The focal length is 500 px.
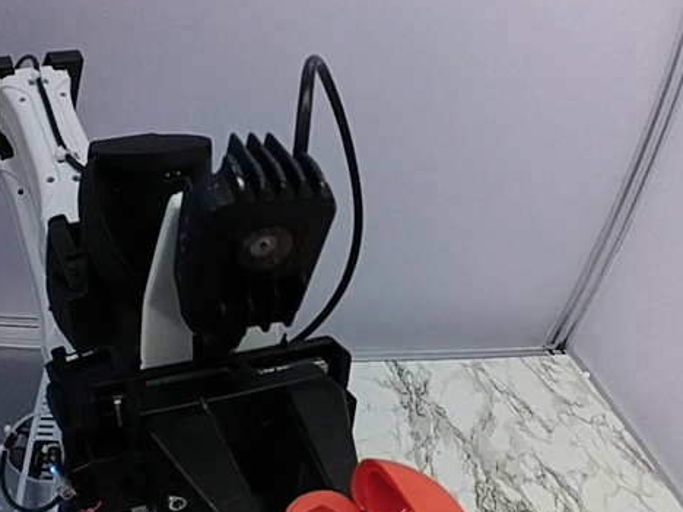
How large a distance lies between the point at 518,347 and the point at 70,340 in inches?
32.21

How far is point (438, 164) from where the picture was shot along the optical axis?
653 mm

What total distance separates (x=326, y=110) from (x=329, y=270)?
22.1 cm

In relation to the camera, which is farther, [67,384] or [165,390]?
[67,384]

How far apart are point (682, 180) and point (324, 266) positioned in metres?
0.579

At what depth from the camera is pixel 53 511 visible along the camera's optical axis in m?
0.384

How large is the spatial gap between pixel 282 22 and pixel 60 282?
1.252ft

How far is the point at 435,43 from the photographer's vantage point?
0.565 m

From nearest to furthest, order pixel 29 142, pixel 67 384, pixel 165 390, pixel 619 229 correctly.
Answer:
pixel 165 390 < pixel 29 142 < pixel 67 384 < pixel 619 229

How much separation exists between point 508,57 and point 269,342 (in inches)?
22.20

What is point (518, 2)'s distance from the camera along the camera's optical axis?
562 millimetres

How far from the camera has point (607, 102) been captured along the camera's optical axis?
67.5cm

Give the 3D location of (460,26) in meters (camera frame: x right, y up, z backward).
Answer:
(0.146, 0.280, -0.562)

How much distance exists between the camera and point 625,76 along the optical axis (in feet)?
2.166

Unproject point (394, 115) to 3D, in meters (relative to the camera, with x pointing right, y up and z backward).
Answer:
(0.066, 0.172, -0.601)

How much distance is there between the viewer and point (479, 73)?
1.970 ft

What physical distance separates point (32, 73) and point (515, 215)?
0.652 metres

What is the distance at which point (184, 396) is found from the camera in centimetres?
14.5

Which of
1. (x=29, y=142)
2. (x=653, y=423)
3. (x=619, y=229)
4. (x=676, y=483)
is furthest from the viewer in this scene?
(x=619, y=229)

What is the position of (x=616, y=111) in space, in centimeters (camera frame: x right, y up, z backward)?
(43.1, 23.0, -68.8)

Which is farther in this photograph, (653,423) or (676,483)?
(653,423)

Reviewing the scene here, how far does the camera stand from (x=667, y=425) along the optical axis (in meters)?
0.641
